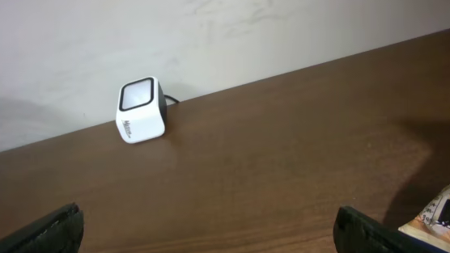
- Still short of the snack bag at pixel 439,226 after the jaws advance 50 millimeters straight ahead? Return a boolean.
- True
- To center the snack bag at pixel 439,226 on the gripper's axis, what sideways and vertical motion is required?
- Move 179 millimeters to the right and 86 millimeters down.
